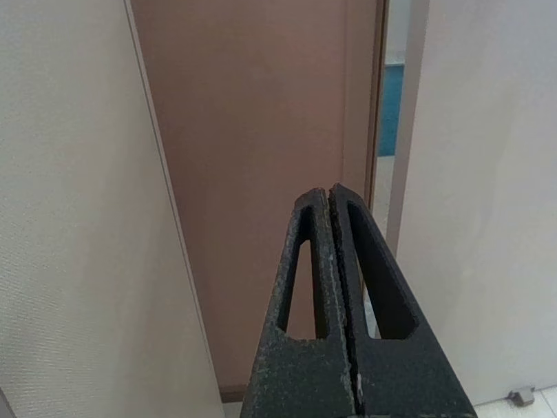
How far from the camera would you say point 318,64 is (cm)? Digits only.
64.2
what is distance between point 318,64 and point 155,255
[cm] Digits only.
35.3
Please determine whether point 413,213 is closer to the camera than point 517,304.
yes
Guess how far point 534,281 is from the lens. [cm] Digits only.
75.1
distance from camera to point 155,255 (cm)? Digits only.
49.1
